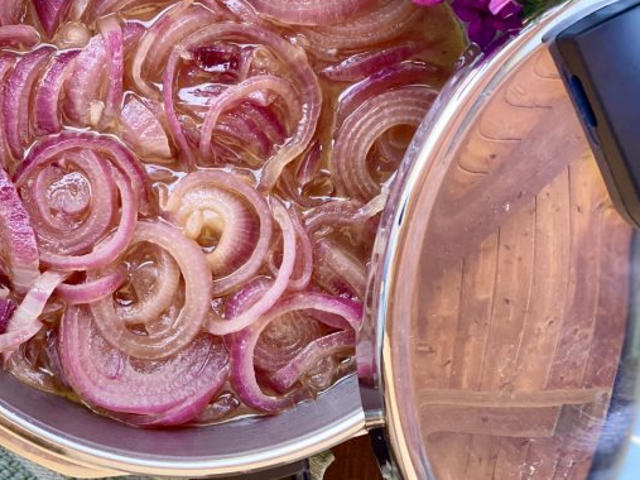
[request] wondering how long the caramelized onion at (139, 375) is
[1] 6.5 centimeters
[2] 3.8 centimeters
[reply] [1] 6.5 centimeters
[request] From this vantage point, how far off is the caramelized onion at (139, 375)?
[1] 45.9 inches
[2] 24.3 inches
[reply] [2] 24.3 inches
